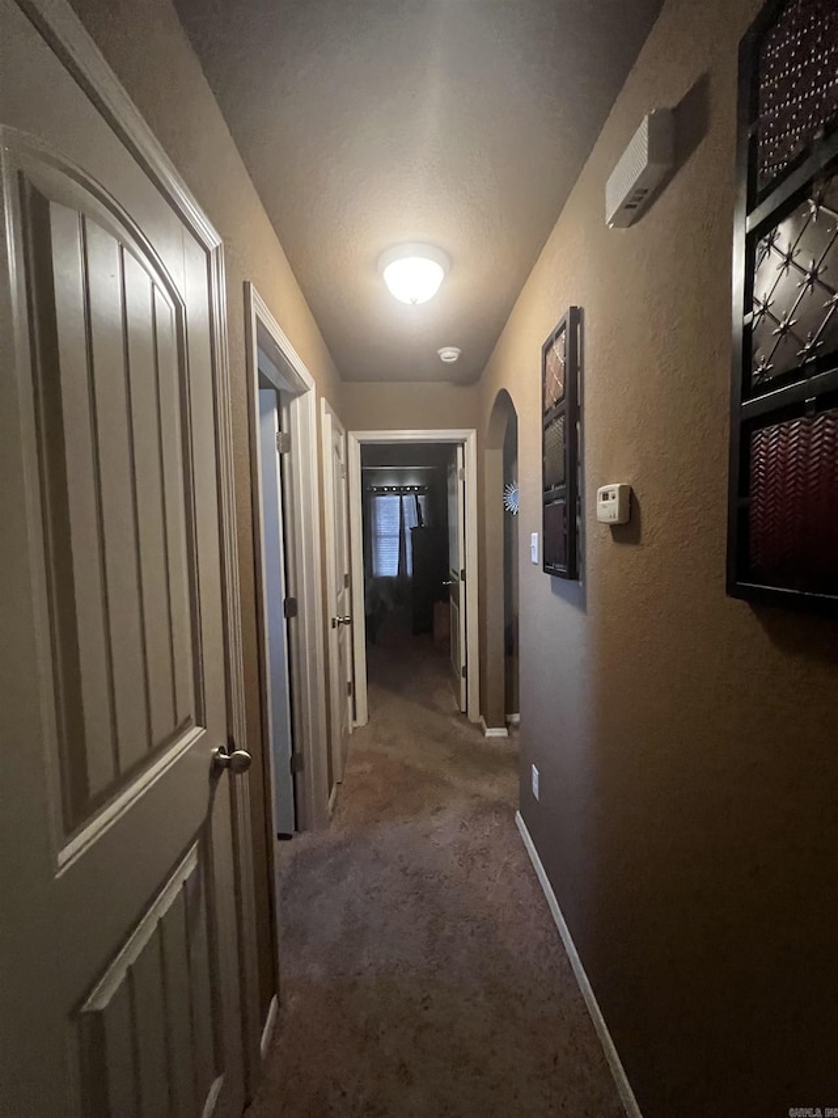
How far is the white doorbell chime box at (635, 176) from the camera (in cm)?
90.8
